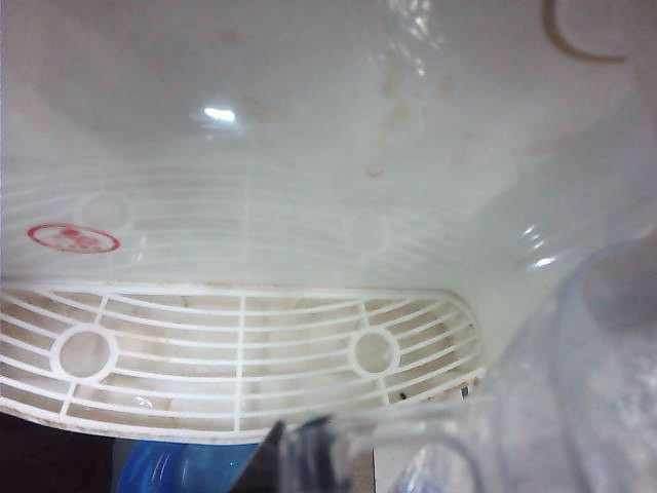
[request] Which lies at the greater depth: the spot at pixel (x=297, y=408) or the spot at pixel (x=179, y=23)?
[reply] The spot at pixel (x=297, y=408)
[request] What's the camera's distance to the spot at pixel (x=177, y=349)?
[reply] 8 inches
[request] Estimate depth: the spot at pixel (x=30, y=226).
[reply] 6 inches
